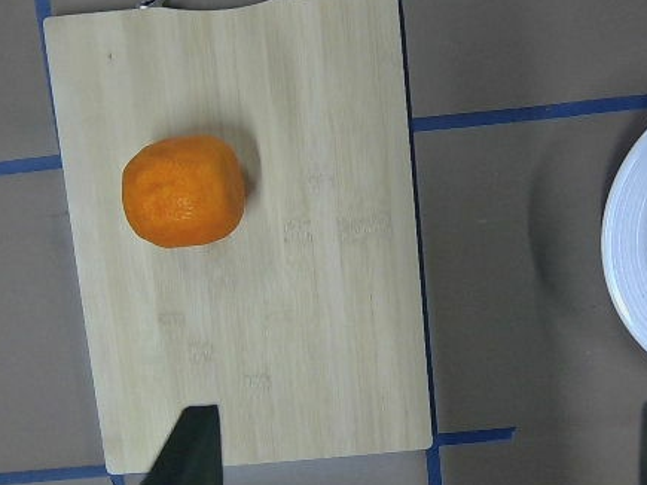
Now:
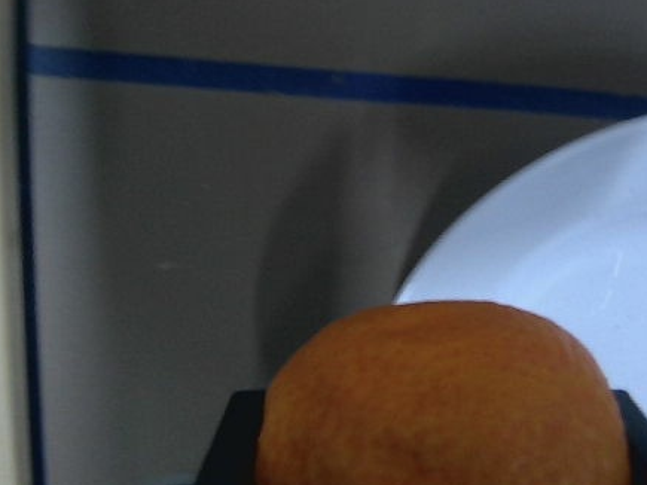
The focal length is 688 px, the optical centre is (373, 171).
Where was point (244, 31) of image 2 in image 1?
[505, 96]
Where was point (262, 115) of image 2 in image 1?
[518, 134]
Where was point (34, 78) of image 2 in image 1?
[417, 134]
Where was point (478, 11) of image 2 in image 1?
[609, 67]
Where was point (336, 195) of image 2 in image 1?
[559, 168]
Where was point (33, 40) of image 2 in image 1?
[417, 117]
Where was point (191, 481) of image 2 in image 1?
on the gripper
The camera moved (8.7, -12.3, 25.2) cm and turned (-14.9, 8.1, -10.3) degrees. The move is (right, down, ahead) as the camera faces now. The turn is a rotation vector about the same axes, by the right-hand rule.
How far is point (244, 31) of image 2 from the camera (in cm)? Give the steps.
Match in image 1: (505, 96)
Lens distortion: small
Without the rotation = (505, 96) rotated by (14.9, -8.1, 10.3) degrees = (439, -73)
Shift in x = 439 − 244 = 195 px
Pixels from centre = 439 − 373 = 66 px
Depth = (focal length × move right − pixels from centre × move ahead) / shift = (688 × 8.7 − 66 × 25.2) / 195 = (5985.6 − 1663.2) / 195 = 4322.4 / 195 = 22.2 cm
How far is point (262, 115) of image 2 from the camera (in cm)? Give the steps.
Match in image 1: (518, 134)
Lens distortion: small
Without the rotation = (518, 134) rotated by (14.9, -8.1, 10.3) degrees = (444, -30)
Shift in x = 444 − 262 = 182 px
Pixels from centre = 444 − 373 = 71 px
Depth = (focal length × move right − pixels from centre × move ahead) / shift = (688 × 8.7 − 71 × 25.2) / 182 = (5985.6 − 1789.2) / 182 = 4196.4 / 182 = 23.1 cm
